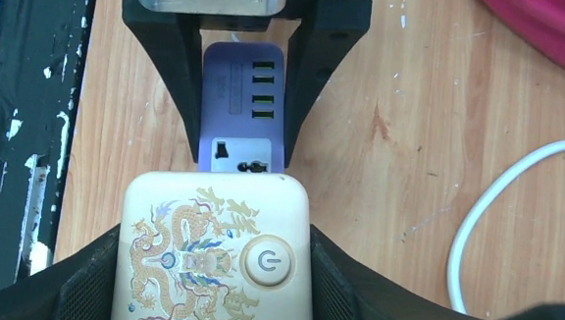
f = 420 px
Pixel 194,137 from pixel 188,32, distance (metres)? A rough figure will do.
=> Looks like 0.06m.
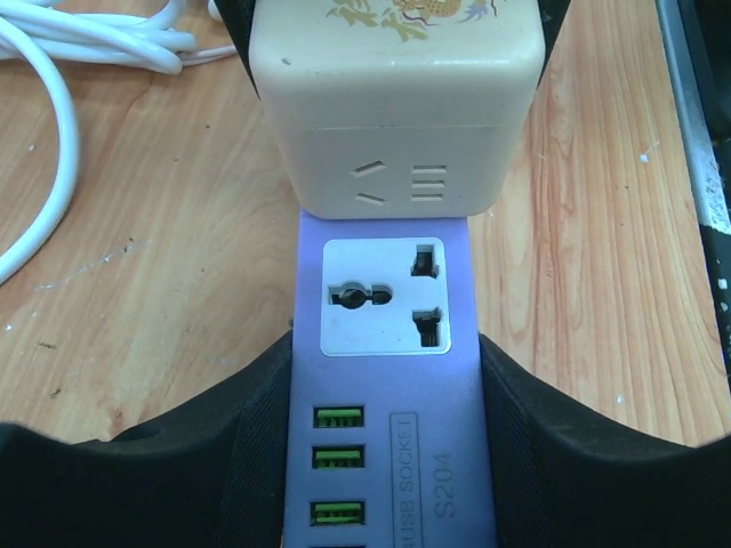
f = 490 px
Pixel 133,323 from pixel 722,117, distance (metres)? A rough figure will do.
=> Looks like 0.26m.
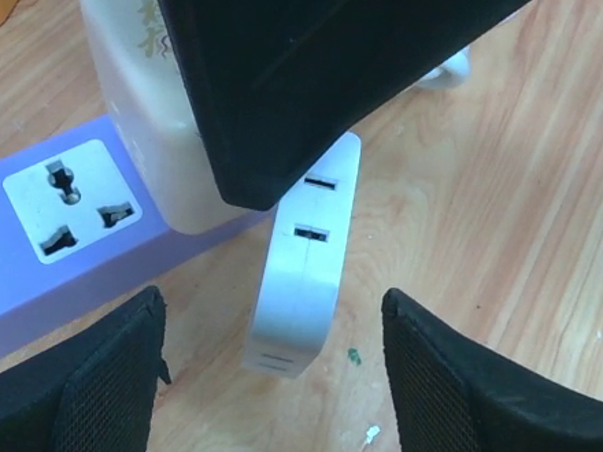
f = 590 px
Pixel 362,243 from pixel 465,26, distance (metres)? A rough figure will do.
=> Looks like 0.13m.
